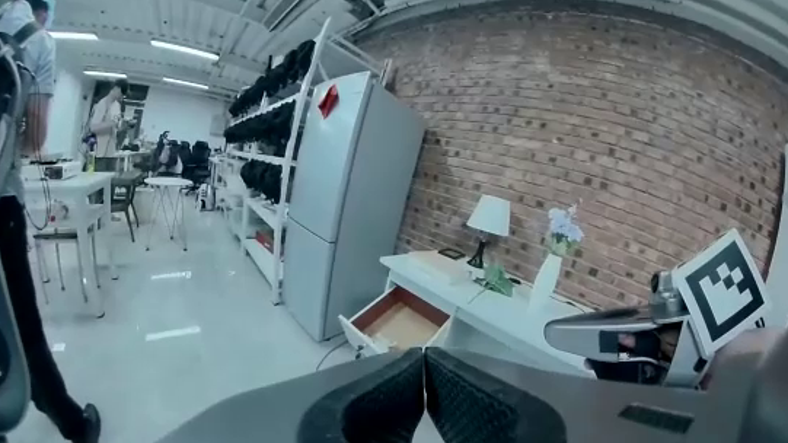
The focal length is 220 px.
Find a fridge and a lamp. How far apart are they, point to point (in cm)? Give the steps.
Fridge: pixel (359, 153), depth ≈ 102.2 cm
Lamp: pixel (491, 213), depth ≈ 101.9 cm
Offset in the image plane ≈ 71.0 cm
Depth offset = 102.2 − 101.9 = 0.3 cm
Straight-line distance = √(offset in the image plane² + depth offset²) = √(71.0² + 0.3²) = 71.0 cm
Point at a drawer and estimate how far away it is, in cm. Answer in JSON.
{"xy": [396, 321], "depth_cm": 92.1}
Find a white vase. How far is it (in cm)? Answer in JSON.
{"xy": [549, 271], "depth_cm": 73.8}
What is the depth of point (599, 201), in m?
0.90
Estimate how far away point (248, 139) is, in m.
1.74
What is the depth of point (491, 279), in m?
0.82
